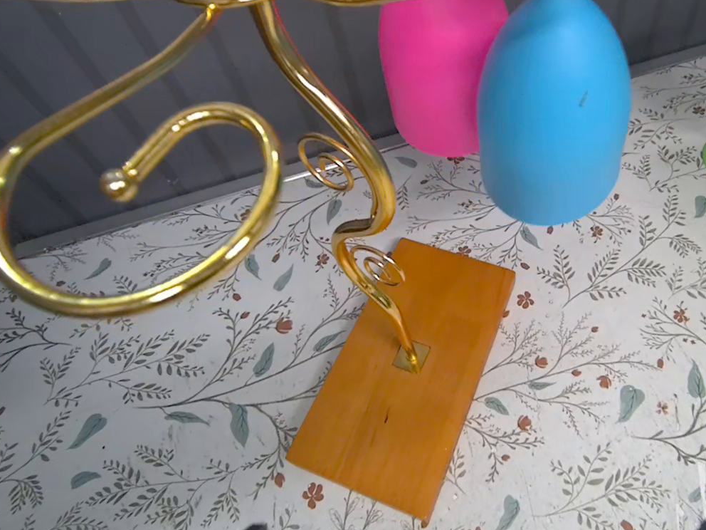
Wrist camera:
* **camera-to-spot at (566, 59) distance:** 7.1 inches
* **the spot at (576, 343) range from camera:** 15.4 inches
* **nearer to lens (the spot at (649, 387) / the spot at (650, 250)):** The spot at (649, 387)
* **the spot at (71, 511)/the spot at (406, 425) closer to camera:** The spot at (406, 425)
